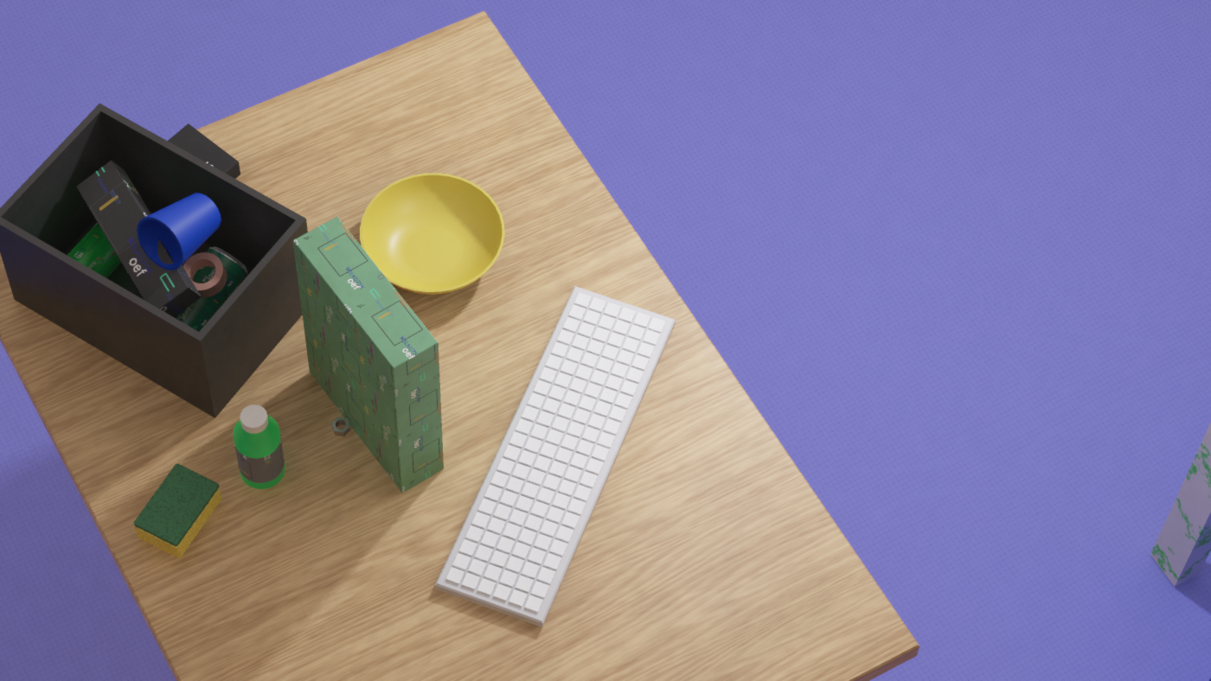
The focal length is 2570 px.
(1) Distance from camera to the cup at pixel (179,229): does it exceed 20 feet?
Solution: No
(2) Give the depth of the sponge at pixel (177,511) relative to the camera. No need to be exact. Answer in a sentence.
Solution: From where the picture was taken, the sponge at pixel (177,511) is about 10 feet away.
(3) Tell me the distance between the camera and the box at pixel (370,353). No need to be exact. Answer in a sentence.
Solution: The distance from the camera to the box at pixel (370,353) comes out to 9 feet.
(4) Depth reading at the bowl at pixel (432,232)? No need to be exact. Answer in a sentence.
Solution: In camera coordinates, the bowl at pixel (432,232) has a depth of 10 feet.
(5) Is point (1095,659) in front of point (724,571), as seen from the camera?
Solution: No
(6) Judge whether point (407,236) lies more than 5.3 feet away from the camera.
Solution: Yes
